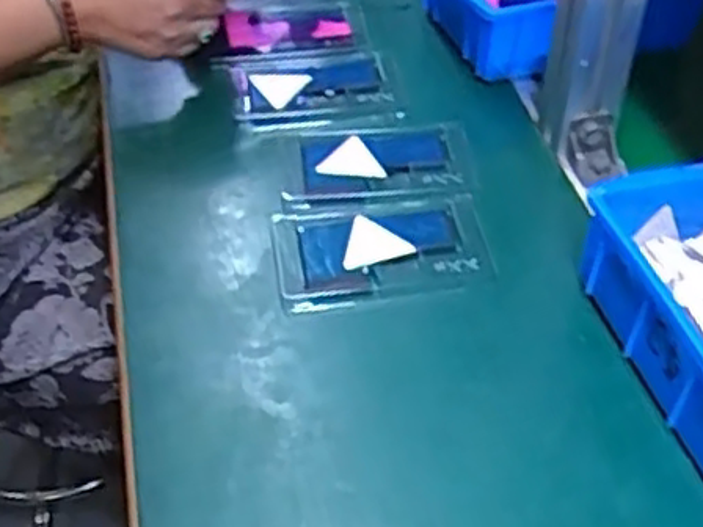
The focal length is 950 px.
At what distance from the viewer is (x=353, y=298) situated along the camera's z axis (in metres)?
0.55

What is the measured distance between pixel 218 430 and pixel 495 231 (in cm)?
22.7

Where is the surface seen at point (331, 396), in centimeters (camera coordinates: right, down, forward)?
(-1.1, 7.1, 50.7)

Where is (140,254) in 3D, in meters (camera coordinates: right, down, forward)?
(-0.132, -0.005, 0.593)

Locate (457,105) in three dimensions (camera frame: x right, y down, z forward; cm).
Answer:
(7.7, -11.4, 68.5)

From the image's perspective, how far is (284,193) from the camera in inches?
23.61

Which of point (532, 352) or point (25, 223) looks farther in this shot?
point (25, 223)

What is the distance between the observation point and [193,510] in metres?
0.45

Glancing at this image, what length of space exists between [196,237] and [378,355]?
5.87 inches

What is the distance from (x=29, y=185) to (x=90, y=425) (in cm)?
21.4

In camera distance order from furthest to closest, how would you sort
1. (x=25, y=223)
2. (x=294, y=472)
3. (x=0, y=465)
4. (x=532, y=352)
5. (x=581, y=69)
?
(x=0, y=465), (x=25, y=223), (x=581, y=69), (x=532, y=352), (x=294, y=472)

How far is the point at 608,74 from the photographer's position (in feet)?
1.99

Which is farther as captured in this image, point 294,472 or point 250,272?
point 250,272

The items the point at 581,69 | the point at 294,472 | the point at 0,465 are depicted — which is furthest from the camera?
the point at 0,465

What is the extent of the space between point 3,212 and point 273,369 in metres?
0.38

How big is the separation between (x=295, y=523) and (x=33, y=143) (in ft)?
1.47

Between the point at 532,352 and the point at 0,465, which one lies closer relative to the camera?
the point at 532,352

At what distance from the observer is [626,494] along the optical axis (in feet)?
1.52

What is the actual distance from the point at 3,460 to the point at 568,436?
1.04 meters

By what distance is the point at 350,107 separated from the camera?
0.67 meters

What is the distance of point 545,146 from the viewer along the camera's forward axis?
0.66m

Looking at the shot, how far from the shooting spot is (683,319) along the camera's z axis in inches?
18.42

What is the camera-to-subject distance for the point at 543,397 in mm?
503
